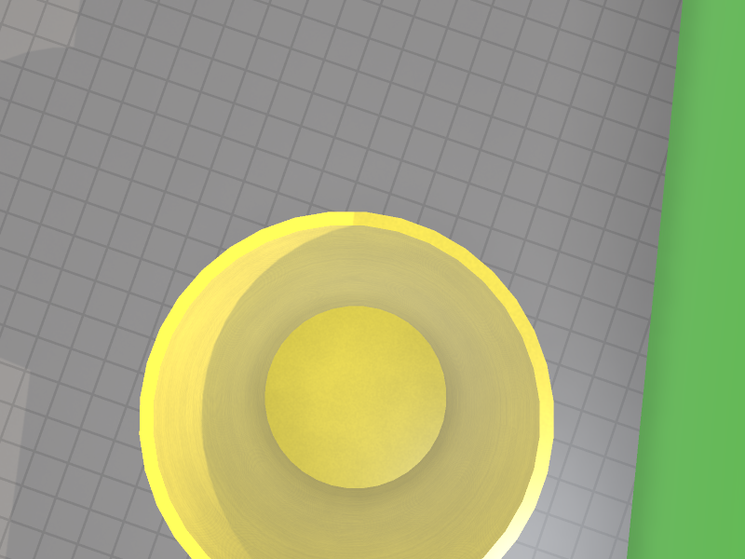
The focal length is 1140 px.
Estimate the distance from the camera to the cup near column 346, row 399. Approximately 354 millimeters
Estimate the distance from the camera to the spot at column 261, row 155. Approximately 363 millimeters
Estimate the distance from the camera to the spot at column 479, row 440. Approximately 300 millimeters
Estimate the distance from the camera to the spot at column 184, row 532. Approximately 243 millimeters
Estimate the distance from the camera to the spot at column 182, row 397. Approximately 266 millimeters
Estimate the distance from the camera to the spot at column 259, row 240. Approximately 247 millimeters
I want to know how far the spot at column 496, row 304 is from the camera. Approximately 250 millimeters
